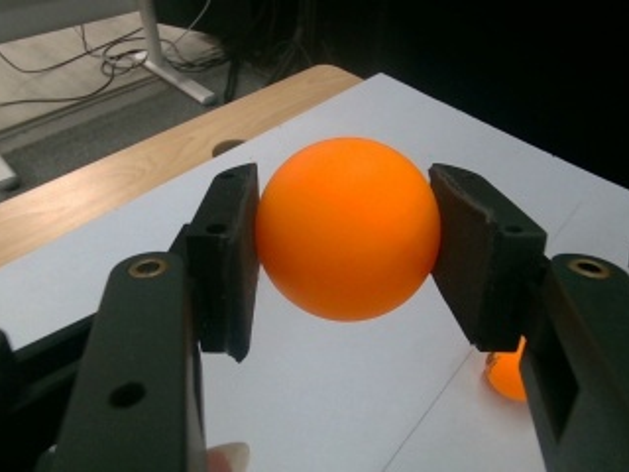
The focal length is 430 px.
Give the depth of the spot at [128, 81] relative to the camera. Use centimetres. approximately 189.0cm
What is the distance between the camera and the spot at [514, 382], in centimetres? approximately 26.2cm
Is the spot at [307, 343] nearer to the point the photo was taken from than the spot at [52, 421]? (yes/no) no
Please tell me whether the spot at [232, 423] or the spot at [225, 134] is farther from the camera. the spot at [225, 134]
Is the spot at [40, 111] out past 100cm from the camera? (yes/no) yes
